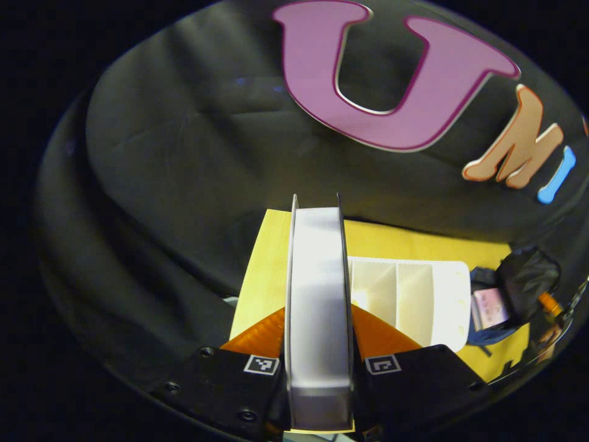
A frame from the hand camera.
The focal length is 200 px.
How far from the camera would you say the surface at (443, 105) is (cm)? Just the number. 13.6
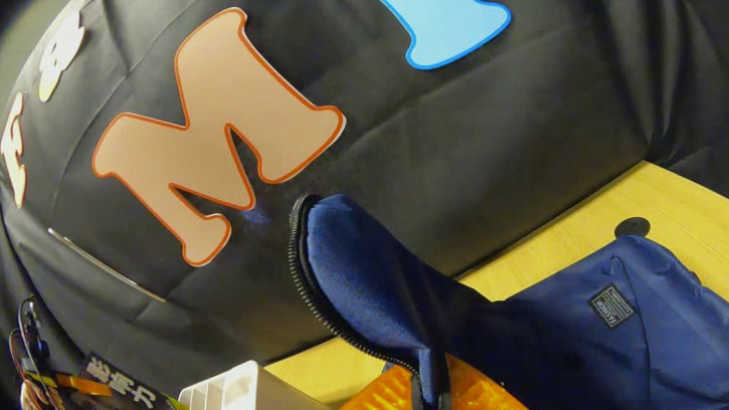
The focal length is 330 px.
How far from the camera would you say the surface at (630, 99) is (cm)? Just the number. 31.9
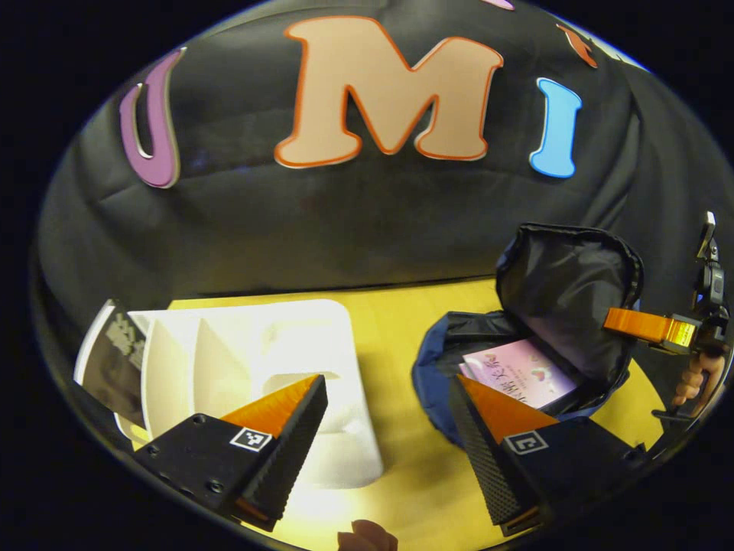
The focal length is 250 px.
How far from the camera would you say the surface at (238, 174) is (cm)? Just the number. 29.8
